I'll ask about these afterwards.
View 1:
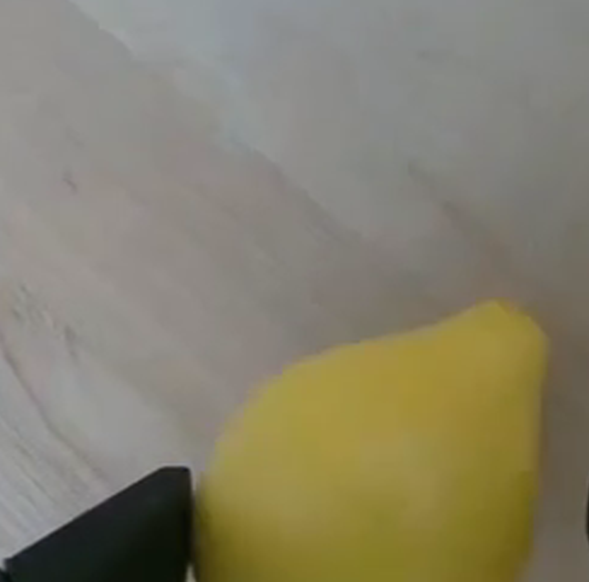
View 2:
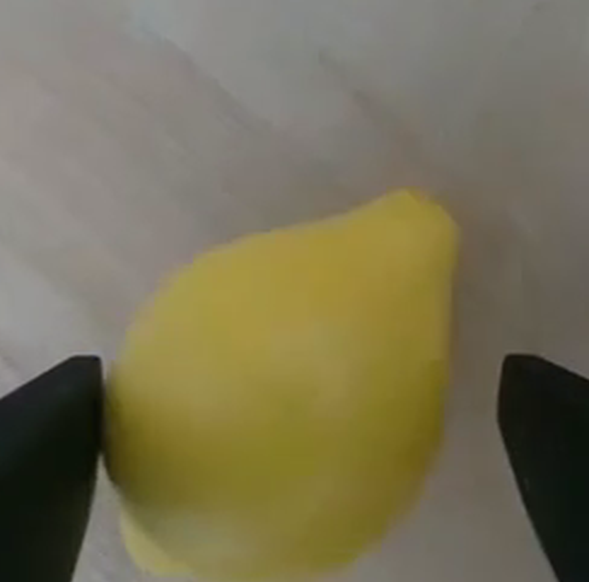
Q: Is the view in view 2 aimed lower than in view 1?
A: yes
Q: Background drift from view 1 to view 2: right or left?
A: left
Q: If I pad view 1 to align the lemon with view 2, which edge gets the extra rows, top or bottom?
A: bottom
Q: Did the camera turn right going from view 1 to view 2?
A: yes
